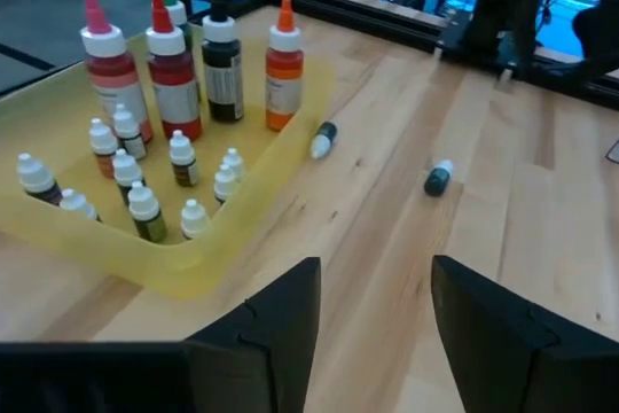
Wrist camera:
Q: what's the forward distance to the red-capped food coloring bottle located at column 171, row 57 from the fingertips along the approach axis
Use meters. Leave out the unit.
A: 0.220
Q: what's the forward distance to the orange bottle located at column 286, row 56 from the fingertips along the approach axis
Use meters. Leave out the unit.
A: 0.255
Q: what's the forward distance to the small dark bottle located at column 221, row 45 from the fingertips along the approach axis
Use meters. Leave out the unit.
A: 0.257
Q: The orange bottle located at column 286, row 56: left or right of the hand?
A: left
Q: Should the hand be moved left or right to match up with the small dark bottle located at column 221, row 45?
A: left
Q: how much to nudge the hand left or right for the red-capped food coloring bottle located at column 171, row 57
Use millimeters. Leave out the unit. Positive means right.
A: -149
